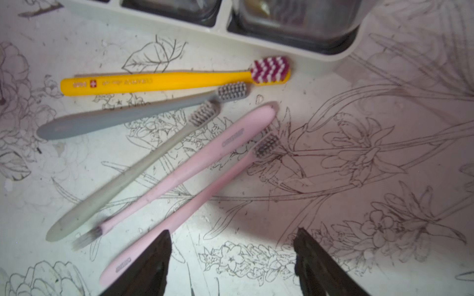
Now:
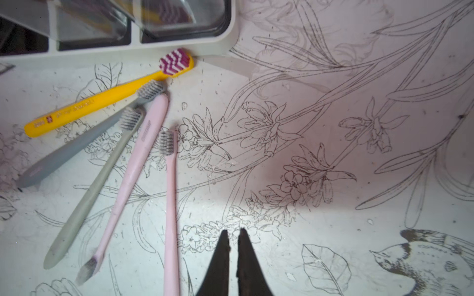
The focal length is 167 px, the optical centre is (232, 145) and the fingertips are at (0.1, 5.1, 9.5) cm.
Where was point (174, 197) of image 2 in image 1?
[222, 205]
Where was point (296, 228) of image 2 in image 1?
[369, 281]
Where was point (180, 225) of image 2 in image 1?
[221, 239]
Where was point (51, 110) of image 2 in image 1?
[95, 70]
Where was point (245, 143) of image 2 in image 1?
[328, 163]
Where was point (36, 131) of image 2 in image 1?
[74, 91]
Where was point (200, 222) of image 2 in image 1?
[247, 242]
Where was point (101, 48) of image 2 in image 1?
[175, 20]
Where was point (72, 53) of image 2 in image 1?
[137, 14]
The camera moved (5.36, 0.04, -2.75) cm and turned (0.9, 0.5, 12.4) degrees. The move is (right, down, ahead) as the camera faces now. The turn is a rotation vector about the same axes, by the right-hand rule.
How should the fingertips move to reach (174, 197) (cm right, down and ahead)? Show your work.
Same point in image 1: (222, 205)
Lens distortion: small
Without the rotation = (222, 205) rotated by (-0.9, -0.5, -12.4) degrees = (234, 209)
Parallax in x = 234 - 174 = 60 px
Pixels from centre = 234 - 232 = 2 px
Depth = (focal length × move right - pixels from centre × move ahead) / parallax = (167 × 5.36 - 2 × (-2.75)) / 60 = (895.12 - (-5.5)) / 60 = 900.62 / 60 = 15.0 cm
Right of the camera ≈ -5.3 cm
Down from the camera ≈ 4.4 cm
From the fingertips = (right, down, depth) - fingertips = (-5.3, 4.4, 15.0) - (0.1, 5.1, 9.5) = (-5.4, -0.7, 5.5) cm
Would the fingertips close on that exact spot? no
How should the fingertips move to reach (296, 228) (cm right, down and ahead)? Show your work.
Same point in image 1: (369, 281)
Lens distortion: small
Without the rotation = (369, 281) rotated by (-0.9, -0.5, -12.4) degrees = (394, 252)
Parallax in x = 394 - 296 = 98 px
Pixels from centre = 394 - 232 = 162 px
Depth = (focal length × move right - pixels from centre × move ahead) / parallax = (167 × 5.36 - 162 × (-2.75)) / 98 = (895.12 - (-445.5)) / 98 = 1340.62 / 98 = 13.7 cm
Right of the camera ≈ 5.2 cm
Down from the camera ≈ 6.4 cm
From the fingertips = (right, down, depth) - fingertips = (5.2, 6.4, 13.7) - (0.1, 5.1, 9.5) = (5.1, 1.3, 4.2) cm
Would the fingertips close on that exact spot? no
